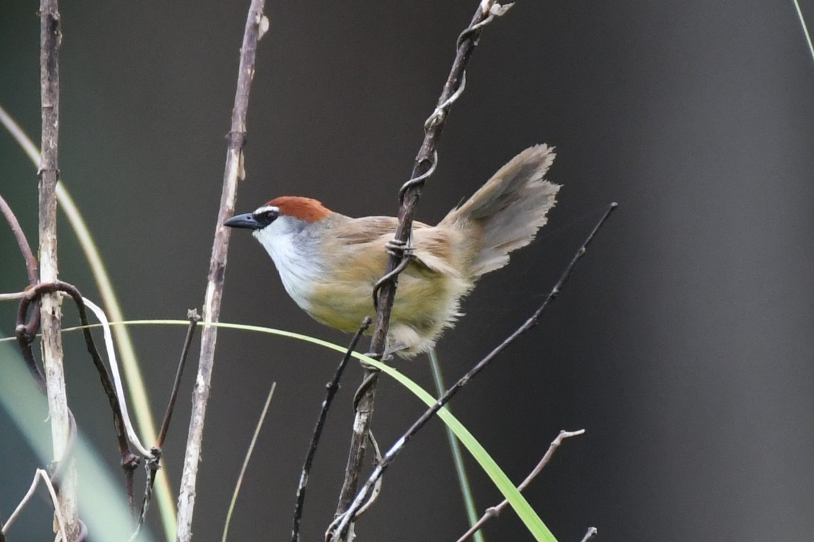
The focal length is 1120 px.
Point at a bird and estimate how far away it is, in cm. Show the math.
Pixel: (434, 253)
Edges: (280, 278), (546, 219)
Size in the image = √((546 − 280)² + (278 − 219)²) = 272 px
Physical size ≈ 11.8 cm
Depth = focal length × physical size / size in the image = 1120 × 11.8 / 272 = 48.6 cm
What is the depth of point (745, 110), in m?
0.568
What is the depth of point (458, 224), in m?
0.492
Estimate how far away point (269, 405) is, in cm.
53.9
